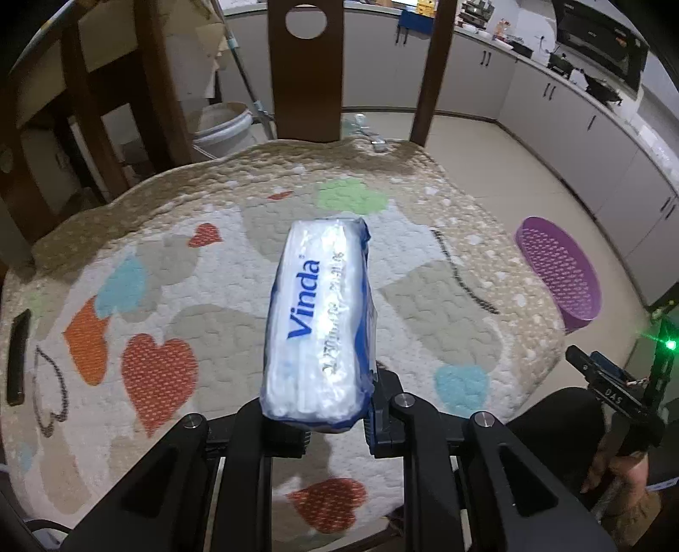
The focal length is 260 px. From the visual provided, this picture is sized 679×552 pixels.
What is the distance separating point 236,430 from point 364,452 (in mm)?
141

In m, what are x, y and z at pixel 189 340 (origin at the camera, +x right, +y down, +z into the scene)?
(-0.133, 0.051, 0.202)

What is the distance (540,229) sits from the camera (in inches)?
14.66

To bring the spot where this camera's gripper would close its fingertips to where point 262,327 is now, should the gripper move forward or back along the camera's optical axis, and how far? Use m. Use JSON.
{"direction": "forward", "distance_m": 0.086}

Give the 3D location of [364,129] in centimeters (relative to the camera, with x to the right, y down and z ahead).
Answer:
(4.8, -27.5, 41.1)

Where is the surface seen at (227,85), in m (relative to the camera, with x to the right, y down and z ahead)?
(-0.598, -1.070, 1.023)

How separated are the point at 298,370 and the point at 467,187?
50.96 inches

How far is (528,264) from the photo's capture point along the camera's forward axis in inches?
10.37

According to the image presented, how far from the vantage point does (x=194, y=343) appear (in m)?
0.201

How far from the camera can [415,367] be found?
0.663ft

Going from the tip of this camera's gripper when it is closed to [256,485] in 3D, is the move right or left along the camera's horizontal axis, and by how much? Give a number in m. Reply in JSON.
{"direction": "left", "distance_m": 0.019}

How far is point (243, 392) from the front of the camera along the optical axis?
0.602 feet

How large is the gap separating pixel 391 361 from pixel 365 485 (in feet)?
0.344

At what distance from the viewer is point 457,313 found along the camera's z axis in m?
0.233

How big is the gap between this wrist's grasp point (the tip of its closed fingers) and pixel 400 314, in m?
0.114

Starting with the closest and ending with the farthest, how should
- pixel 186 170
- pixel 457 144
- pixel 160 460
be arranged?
pixel 160 460 < pixel 186 170 < pixel 457 144

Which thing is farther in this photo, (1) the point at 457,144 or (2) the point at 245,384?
(1) the point at 457,144

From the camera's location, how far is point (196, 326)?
0.689ft

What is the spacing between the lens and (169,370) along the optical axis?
185 millimetres

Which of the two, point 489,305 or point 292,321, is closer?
point 292,321

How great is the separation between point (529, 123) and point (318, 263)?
238.6 cm

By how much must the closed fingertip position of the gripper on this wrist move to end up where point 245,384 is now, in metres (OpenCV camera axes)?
(-0.074, 0.046, 0.057)

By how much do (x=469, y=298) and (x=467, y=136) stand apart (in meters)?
1.747

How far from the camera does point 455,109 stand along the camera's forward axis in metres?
1.559

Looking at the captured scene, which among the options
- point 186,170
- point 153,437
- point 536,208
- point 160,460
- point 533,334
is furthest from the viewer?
point 536,208

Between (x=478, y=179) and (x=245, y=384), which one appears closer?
(x=245, y=384)

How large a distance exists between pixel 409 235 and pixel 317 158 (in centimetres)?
17.6
